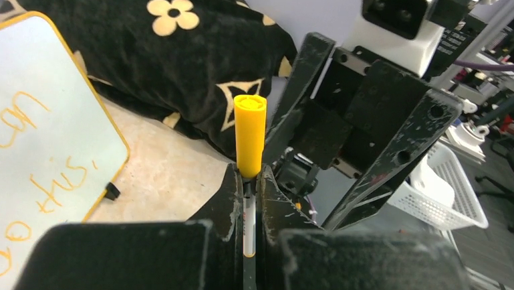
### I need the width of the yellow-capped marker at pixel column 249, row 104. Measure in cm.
Best guess: 1 centimetre.

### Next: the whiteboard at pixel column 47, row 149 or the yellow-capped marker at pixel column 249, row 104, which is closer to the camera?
It's the yellow-capped marker.

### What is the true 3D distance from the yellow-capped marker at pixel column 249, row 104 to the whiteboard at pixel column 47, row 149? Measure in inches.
About 16 inches, straight-line.

